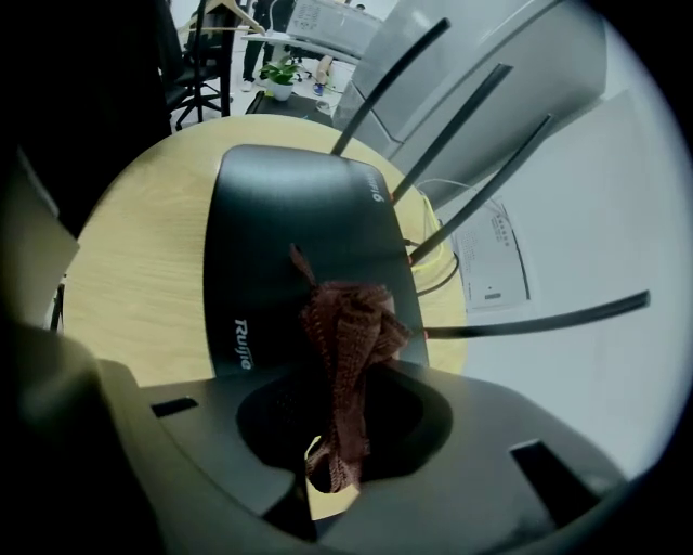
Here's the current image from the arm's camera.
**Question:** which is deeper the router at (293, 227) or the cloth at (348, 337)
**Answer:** The router, by depth.

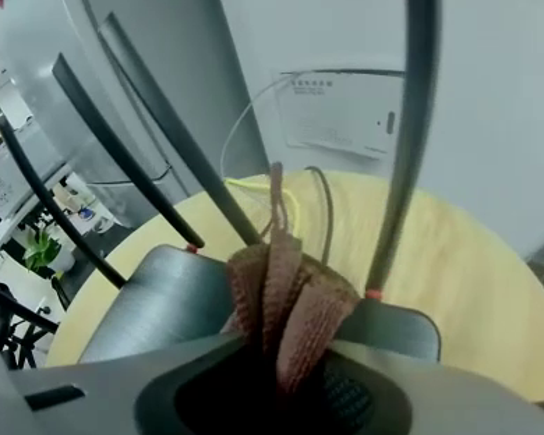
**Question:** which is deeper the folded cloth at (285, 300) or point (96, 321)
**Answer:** Point (96, 321), by depth.

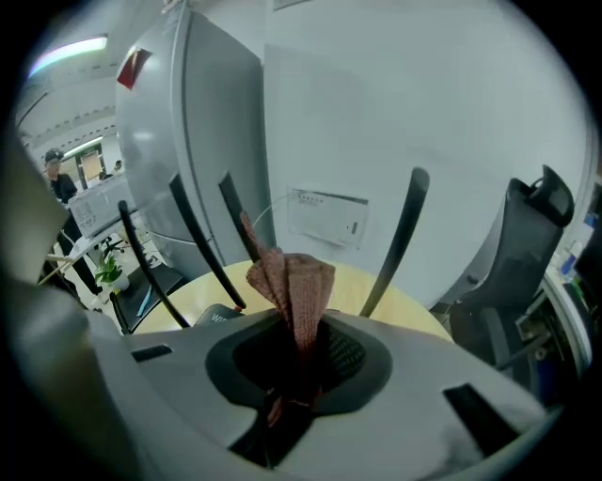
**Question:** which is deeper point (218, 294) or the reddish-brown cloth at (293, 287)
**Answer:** Point (218, 294), by depth.

